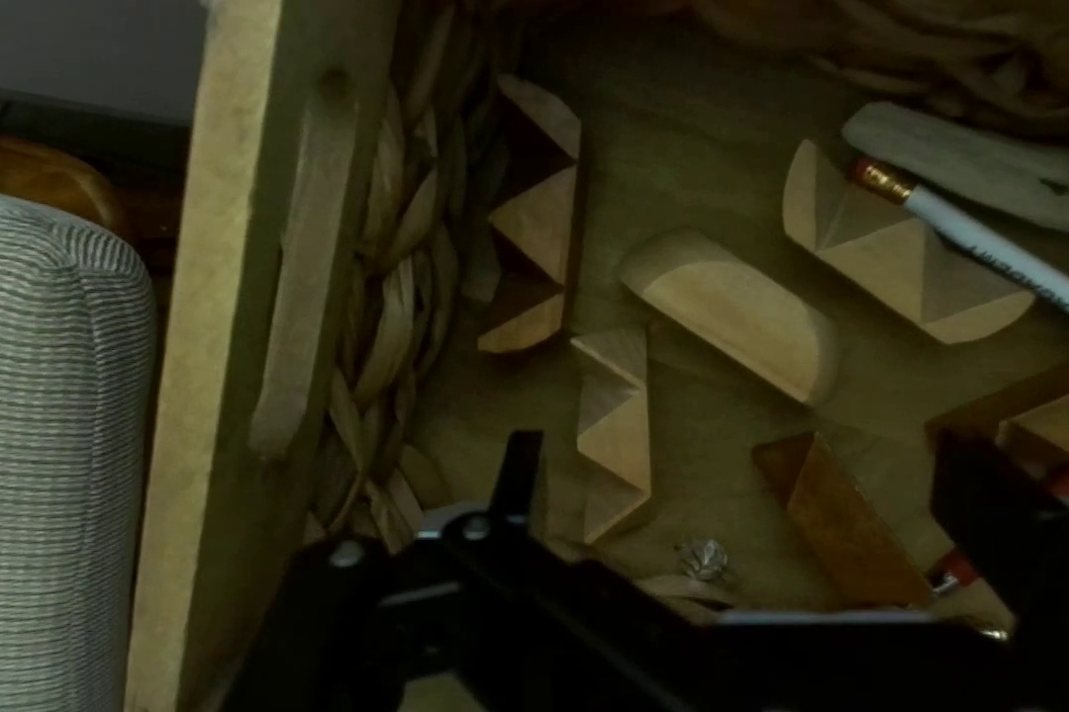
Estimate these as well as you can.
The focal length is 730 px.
Question: After a top-bottom mirror of this image, would the half-round block seen at (731, 316) sit in the left or right half?
Answer: right

Question: Would a robot that believes the brown wedge-shaped block seen at (845, 525) is further left than the darker zigzag block seen at (548, 227) in this view be mistaken?
Answer: yes

Question: Scanning the picture right to left like Arabic text, which would you reach first, the darker zigzag block seen at (548, 227) or the half-round block seen at (731, 316)?
Answer: the half-round block

